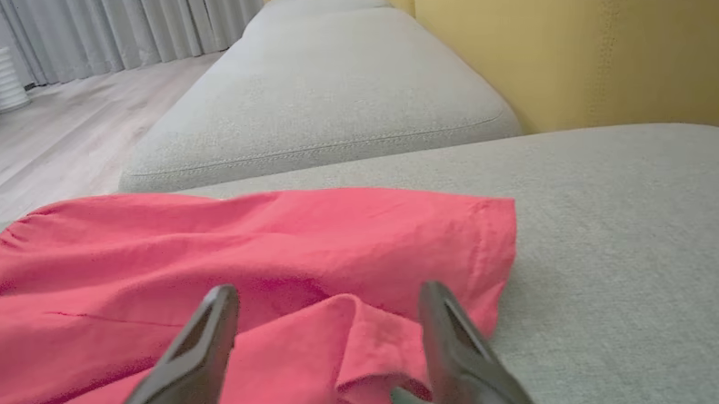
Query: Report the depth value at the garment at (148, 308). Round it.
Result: 18 cm.
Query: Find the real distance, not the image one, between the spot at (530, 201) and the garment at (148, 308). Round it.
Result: 24 cm.
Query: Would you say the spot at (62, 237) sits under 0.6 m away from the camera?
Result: Yes.
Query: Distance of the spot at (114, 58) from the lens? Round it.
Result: 340 cm.
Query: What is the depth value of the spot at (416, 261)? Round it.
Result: 20 cm.
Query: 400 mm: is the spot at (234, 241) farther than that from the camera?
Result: No.
